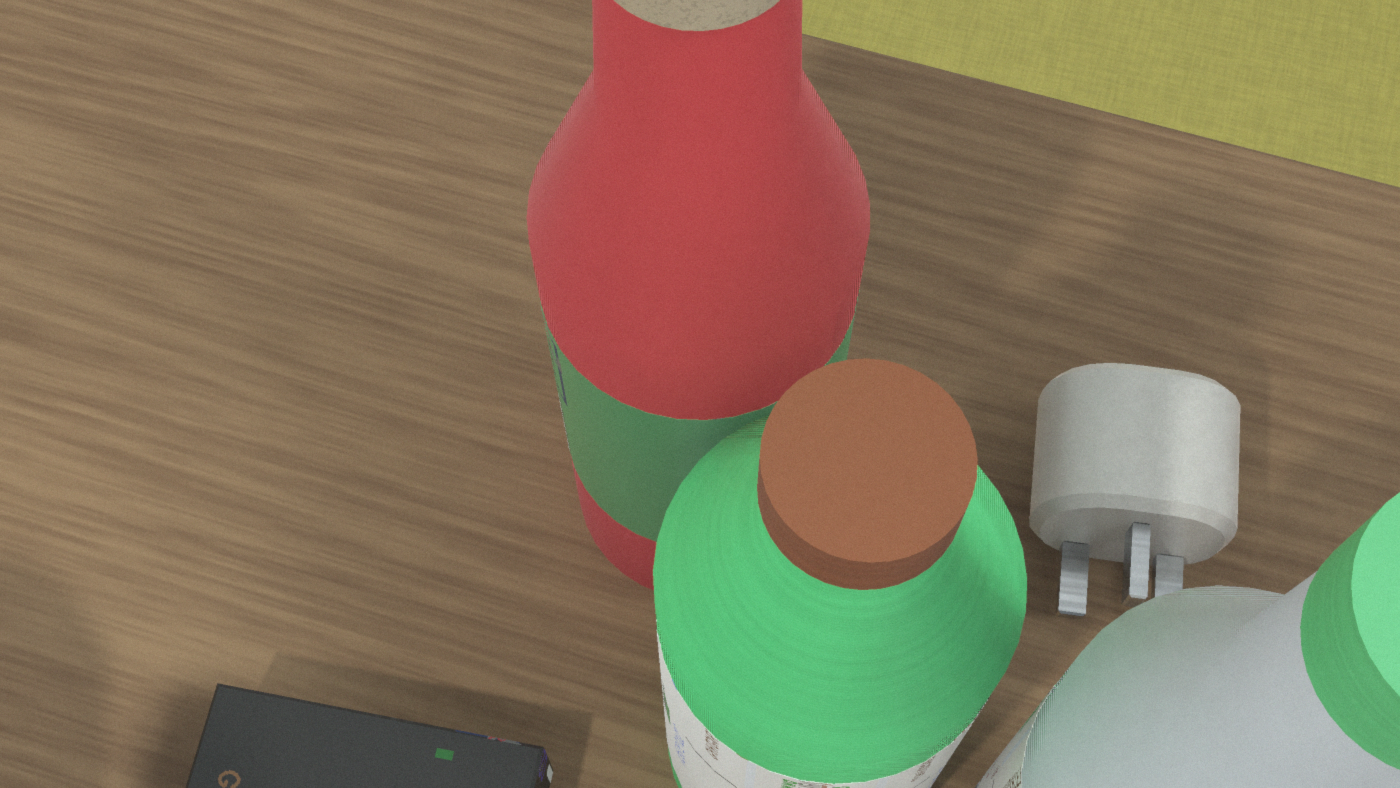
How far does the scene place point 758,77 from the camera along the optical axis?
0.245m

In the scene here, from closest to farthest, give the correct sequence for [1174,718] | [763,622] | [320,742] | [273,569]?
1. [1174,718]
2. [763,622]
3. [320,742]
4. [273,569]

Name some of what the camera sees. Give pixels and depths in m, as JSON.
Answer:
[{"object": "bottle", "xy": [835, 590], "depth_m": 0.254}]

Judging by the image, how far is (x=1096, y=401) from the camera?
39.9 cm

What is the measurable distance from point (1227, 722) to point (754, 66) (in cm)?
10.7

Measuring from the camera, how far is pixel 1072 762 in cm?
26.1

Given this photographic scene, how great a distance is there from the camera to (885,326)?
0.449 metres

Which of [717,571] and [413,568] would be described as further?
[413,568]

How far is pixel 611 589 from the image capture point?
42.2 cm

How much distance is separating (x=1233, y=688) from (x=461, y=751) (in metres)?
0.201

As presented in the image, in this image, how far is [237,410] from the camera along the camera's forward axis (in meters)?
0.440

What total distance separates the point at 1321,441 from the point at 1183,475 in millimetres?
67

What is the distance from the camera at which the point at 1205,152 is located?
46.9 centimetres

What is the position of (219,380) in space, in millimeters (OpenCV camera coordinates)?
(-122, -3, 444)

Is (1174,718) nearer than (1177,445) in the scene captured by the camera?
Yes

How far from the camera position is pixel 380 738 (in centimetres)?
38.0

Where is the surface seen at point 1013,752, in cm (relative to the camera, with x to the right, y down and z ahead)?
(5.5, 6.3, 30.8)

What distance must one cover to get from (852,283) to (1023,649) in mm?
150
